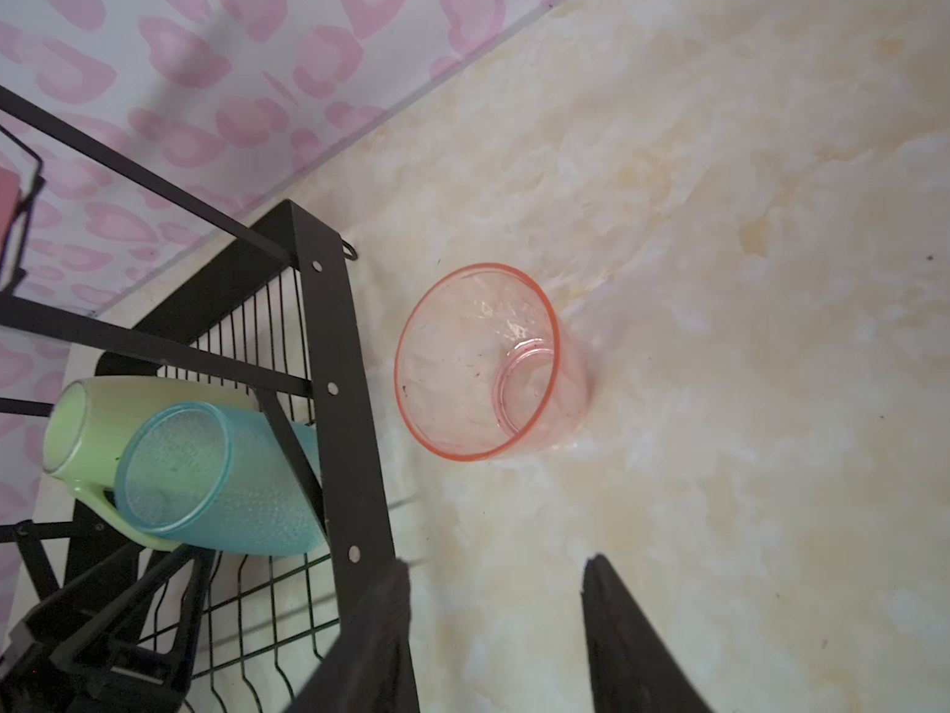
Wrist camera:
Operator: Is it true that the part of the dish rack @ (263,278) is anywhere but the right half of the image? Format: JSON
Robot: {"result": "yes"}
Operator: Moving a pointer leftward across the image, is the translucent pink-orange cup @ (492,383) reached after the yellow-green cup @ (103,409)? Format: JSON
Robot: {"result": "no"}
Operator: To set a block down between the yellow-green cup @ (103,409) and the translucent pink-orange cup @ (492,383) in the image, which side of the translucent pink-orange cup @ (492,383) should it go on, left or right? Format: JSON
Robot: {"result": "left"}
